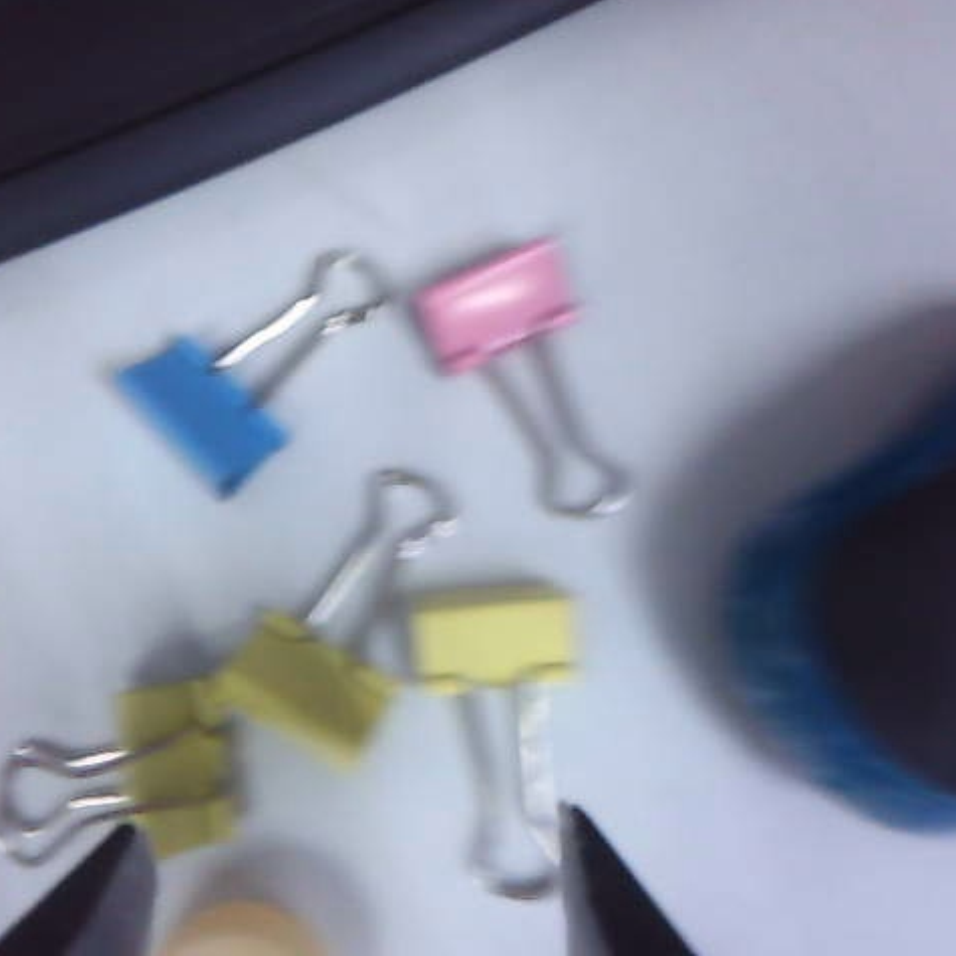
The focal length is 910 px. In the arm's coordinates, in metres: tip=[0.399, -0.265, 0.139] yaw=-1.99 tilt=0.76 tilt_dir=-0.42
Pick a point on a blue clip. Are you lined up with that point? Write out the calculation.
Blue clip: pixel (208, 413)
Spot straight below the gripper: (382, 794)
Error right in the image ≈ -0.031 m
Error up in the image ≈ 0.062 m
Image right, in the arm's axes = (cos(yaw), sin(yaw)) = (cos(-1.99), sin(-1.99)) = (-0.407, -0.913)
Image up, in the arm's axes = (-sin(yaw), cos(yaw)) = (0.913, -0.407)
Move = error right × image right + error up × image up = -0.031 × (-0.407, -0.913) + 0.062 × (0.913, -0.407) = (0.069, 0.003) m
Target = tip + move = (0.399, -0.265) + (0.069, 0.003) = (0.468, -0.262) m
Distance to move = √(0.069² + 0.003²) = 0.069 m
Lined up (within 0.02 m)? 0.069 ≥ 0.02, so no
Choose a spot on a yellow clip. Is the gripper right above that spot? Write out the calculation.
Yellow clip: pixel (480, 634)
Spot straight below the gripper: (382, 794)
Error right in the image ≈ 0.016 m
Error up in the image ≈ 0.026 m
Image right, in the arm's axes = (cos(yaw), sin(yaw)) = (cos(-1.99), sin(-1.99)) = (-0.407, -0.913)
Image up, in the arm's axes = (-sin(yaw), cos(yaw)) = (0.913, -0.407)
Move = error right × image right + error up × image up = 0.016 × (-0.407, -0.913) + 0.026 × (0.913, -0.407) = (0.017, -0.025) m
Target = tip + move = (0.399, -0.265) + (0.017, -0.025) = (0.416, -0.290) m
Distance to move = √(0.017² + (-0.025)²) = 0.030 m
Lined up (within 0.02 m)? 0.030 ≥ 0.02, so no
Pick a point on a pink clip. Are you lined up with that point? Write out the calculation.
Pink clip: pixel (508, 300)
Spot straight below the gripper: (382, 794)
Error right in the image ≈ 0.020 m
Error up in the image ≈ 0.083 m
Image right, in the arm's axes = (cos(yaw), sin(yaw)) = (cos(-1.99), sin(-1.99)) = (-0.407, -0.913)
Image up, in the arm's axes = (-sin(yaw), cos(yaw)) = (0.913, -0.407)
Move = error right × image right + error up × image up = 0.020 × (-0.407, -0.913) + 0.083 × (0.913, -0.407) = (0.068, -0.052) m
Target = tip + move = (0.399, -0.265) + (0.068, -0.052) = (0.467, -0.317) m
Distance to move = √(0.068² + (-0.052)²) = 0.086 m
Lined up (within 0.02 m)? 0.086 ≥ 0.02, so no
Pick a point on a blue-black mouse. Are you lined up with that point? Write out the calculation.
Blue-black mouse: pixel (900, 594)
Spot straight below the gripper: (382, 794)
Error right in the image ≈ 0.072 m
Error up in the image ≈ 0.030 m
Image right, in the arm's axes = (cos(yaw), sin(yaw)) = (cos(-1.99), sin(-1.99)) = (-0.407, -0.913)
Image up, in the arm's axes = (-sin(yaw), cos(yaw)) = (0.913, -0.407)
Move = error right × image right + error up × image up = 0.072 × (-0.407, -0.913) + 0.030 × (0.913, -0.407) = (-0.002, -0.078) m
Target = tip + move = (0.399, -0.265) + (-0.002, -0.078) = (0.397, -0.343) m
Distance to move = √((-0.002)² + (-0.078)²) = 0.078 m
Lined up (within 0.02 m)? 0.078 ≥ 0.02, so no
